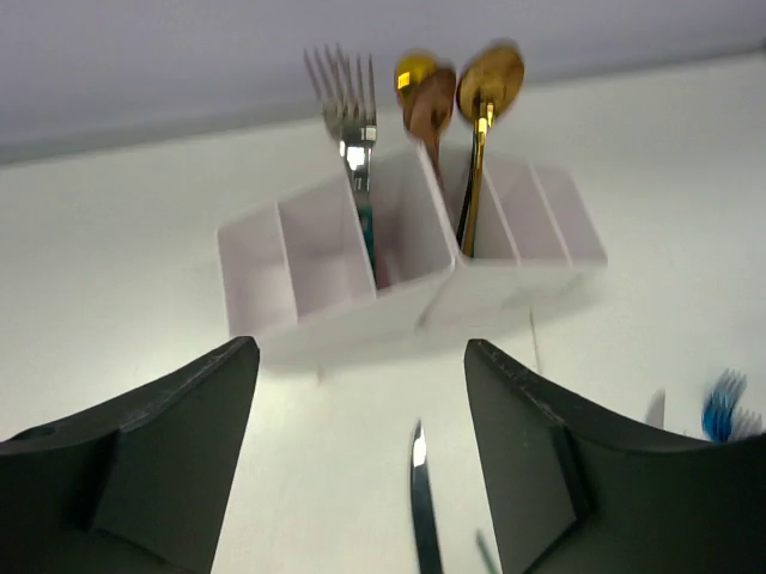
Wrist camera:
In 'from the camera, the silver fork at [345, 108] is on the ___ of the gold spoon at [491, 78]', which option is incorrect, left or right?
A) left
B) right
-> B)
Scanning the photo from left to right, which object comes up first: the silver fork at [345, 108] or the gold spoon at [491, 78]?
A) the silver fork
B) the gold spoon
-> A)
